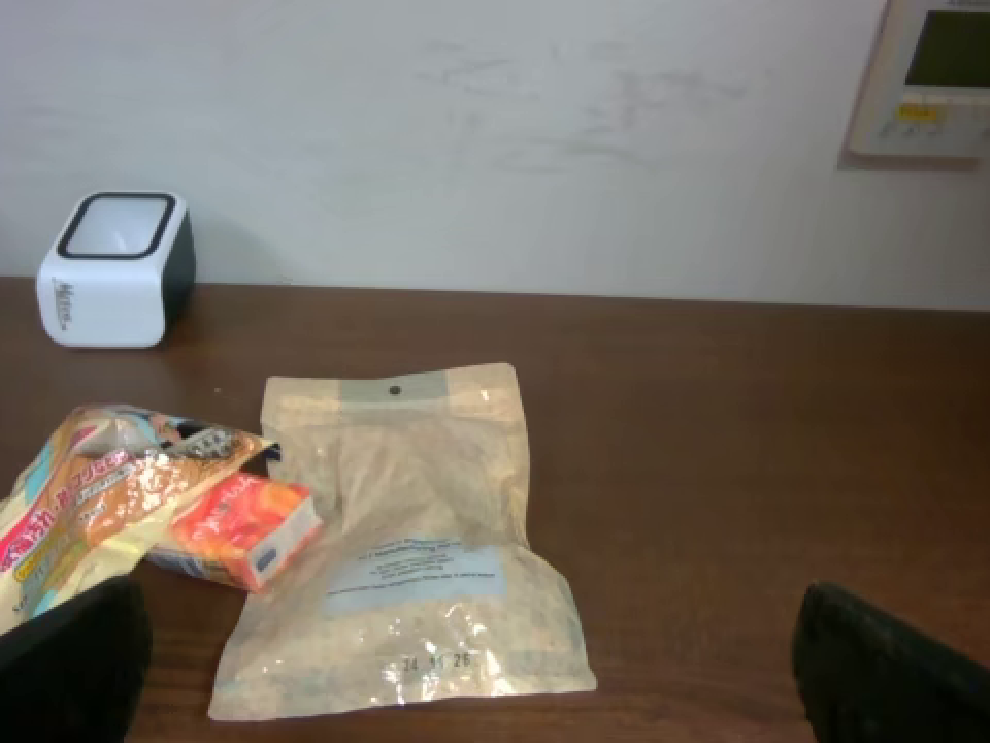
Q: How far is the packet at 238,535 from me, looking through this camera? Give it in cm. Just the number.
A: 30
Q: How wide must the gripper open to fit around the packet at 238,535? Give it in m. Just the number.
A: 0.06
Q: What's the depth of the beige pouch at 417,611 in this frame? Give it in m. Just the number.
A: 0.26
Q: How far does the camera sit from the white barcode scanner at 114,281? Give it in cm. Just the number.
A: 48
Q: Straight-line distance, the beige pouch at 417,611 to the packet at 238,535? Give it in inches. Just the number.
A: 4
